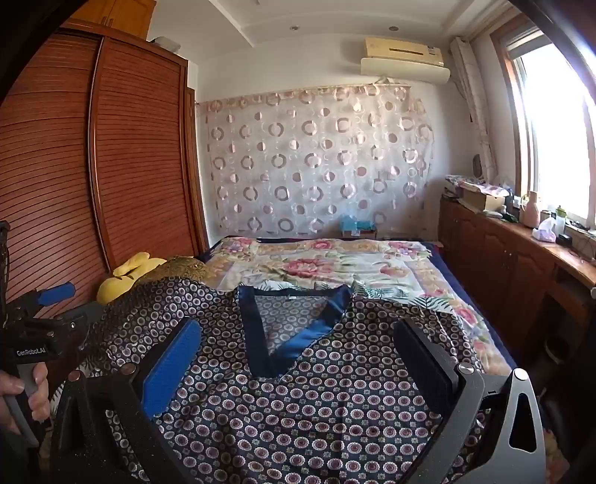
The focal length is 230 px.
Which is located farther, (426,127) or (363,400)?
(426,127)

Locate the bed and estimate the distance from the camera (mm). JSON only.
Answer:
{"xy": [373, 268], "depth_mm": 1154}

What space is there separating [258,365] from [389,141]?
2.067 meters

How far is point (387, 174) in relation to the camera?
187.7cm

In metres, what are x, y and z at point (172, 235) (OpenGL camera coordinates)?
(-0.715, 0.102, -1.174)

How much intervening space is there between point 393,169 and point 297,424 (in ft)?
6.838

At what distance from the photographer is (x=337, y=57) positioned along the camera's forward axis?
60.58 inches

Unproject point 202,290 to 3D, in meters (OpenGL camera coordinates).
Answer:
(-0.200, -0.078, -0.452)

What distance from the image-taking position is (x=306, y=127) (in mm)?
1856

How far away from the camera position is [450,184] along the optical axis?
5.399 feet

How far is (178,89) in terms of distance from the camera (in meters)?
1.014

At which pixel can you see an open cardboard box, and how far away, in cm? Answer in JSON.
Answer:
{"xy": [481, 199], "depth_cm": 120.7}

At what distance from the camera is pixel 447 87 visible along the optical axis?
1432 mm

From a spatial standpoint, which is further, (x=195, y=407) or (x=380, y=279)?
(x=380, y=279)

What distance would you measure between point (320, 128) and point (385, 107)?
2.131ft

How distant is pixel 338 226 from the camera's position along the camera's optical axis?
213.6 centimetres

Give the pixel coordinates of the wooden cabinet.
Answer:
[495,253]

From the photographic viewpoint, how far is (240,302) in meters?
0.442

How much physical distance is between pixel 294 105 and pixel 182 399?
2198 mm

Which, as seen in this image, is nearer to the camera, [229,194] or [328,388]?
[328,388]
